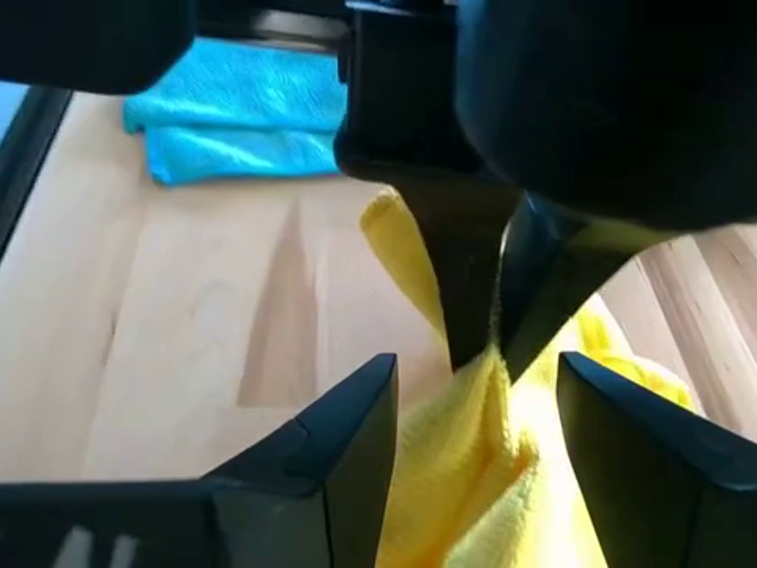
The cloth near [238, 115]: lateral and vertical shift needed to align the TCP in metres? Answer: 0.111 meters left and 0.046 meters up.
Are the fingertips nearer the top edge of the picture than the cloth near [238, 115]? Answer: No.
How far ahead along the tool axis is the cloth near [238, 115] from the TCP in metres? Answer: 0.182 meters.
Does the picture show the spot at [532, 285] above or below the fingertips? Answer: Above.
